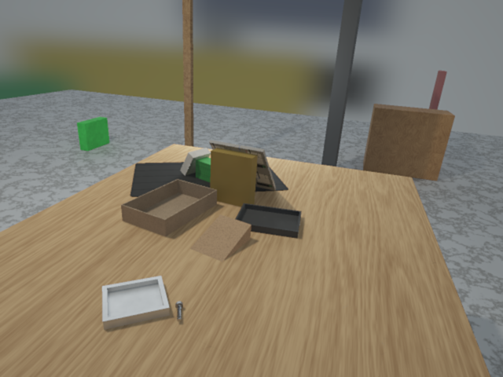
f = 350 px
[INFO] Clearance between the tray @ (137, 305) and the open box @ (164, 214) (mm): 147
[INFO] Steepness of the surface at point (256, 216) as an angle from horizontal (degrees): 0
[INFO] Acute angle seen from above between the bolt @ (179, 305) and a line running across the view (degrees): 80
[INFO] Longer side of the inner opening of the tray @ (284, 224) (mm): 130
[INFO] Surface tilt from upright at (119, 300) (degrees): 90
